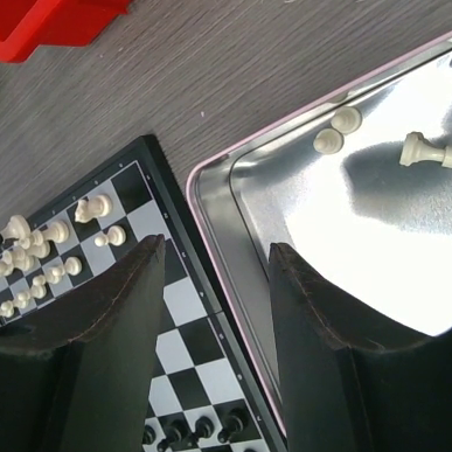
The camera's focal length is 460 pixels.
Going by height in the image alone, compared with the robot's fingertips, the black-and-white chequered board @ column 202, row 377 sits lower.
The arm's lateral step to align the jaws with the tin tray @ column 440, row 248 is 125 millimeters right.
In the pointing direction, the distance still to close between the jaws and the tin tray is 60 millimeters.
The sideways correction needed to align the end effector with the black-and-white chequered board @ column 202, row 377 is 13 millimeters left.
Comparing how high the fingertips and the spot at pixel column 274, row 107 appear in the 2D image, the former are lower.
